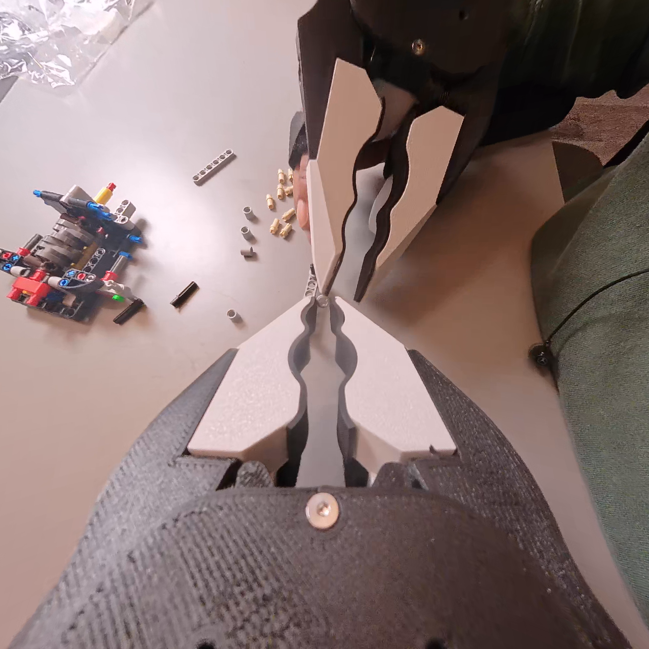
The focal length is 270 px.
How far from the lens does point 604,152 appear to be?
1.196 metres

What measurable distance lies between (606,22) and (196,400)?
0.341m

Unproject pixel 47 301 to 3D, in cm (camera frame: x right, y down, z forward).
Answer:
(-20.4, -1.7, 20.1)

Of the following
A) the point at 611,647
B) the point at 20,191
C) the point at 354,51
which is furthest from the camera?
the point at 20,191

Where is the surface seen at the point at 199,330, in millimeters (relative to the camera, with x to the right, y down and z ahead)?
(-92, 4, 200)

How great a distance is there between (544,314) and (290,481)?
199 mm

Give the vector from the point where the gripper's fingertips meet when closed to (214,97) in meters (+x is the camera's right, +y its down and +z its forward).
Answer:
(-0.116, -0.224, 0.134)

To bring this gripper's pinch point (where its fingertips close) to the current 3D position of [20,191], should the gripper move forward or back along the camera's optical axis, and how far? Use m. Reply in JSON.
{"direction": "forward", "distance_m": 0.100}

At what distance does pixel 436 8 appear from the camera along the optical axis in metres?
0.116

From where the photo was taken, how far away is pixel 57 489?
0.168 meters

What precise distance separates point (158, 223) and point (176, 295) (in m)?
0.080

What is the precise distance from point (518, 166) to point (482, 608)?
30.6 cm

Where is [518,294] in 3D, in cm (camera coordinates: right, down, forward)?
(14.2, -2.2, 19.9)

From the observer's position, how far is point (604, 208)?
0.160m

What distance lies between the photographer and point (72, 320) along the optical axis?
8.01 inches

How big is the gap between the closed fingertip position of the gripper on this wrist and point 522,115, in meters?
0.256

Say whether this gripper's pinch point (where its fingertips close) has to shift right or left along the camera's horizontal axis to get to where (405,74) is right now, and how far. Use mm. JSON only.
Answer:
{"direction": "right", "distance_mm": 38}

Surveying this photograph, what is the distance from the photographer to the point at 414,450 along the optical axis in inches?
2.54

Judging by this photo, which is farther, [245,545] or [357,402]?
[357,402]

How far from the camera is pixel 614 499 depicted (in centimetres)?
14.4

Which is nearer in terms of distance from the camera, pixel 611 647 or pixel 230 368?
pixel 611 647

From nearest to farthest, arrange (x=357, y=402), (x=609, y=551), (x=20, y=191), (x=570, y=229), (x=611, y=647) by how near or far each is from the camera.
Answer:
(x=611, y=647)
(x=357, y=402)
(x=609, y=551)
(x=570, y=229)
(x=20, y=191)

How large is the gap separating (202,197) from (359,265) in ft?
0.507

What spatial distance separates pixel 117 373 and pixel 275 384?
172mm

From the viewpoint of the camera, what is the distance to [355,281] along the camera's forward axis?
20.9cm

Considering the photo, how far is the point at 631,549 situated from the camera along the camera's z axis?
138 mm

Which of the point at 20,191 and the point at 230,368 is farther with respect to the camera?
the point at 20,191
